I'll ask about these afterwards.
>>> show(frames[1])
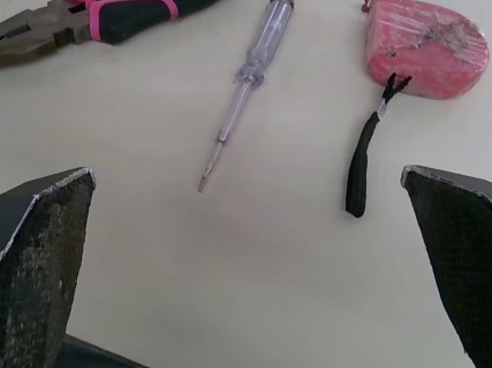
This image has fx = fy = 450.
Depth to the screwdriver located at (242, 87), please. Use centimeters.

20.6 centimetres

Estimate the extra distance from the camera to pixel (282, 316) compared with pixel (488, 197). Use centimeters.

7.1 centimetres

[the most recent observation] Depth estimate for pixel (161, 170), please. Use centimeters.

17.6 centimetres

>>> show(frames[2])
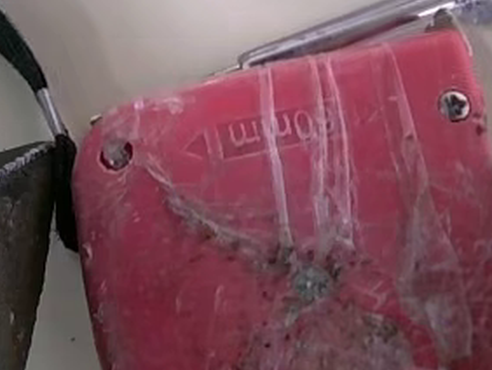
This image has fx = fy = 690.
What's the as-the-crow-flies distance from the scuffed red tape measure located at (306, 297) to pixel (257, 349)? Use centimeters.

0.9 centimetres

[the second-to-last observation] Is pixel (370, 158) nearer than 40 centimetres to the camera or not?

yes

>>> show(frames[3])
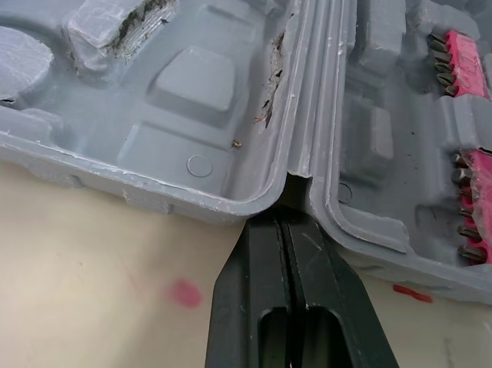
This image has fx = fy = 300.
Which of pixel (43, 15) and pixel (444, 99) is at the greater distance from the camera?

pixel (444, 99)

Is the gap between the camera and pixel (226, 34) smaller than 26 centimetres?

yes

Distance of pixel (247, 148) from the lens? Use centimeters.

10.3 centimetres

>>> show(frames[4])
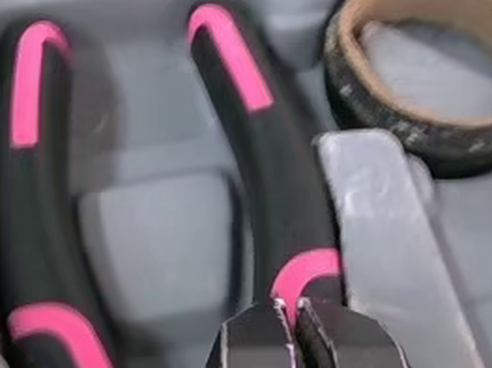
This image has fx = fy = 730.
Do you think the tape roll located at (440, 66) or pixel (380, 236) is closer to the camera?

pixel (380, 236)

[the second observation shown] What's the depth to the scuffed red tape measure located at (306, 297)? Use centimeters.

8.5 centimetres

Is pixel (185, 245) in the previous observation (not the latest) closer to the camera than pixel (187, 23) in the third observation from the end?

yes

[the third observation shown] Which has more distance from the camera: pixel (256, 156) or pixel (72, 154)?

pixel (256, 156)

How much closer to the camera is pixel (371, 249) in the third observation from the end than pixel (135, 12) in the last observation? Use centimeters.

4.2 centimetres

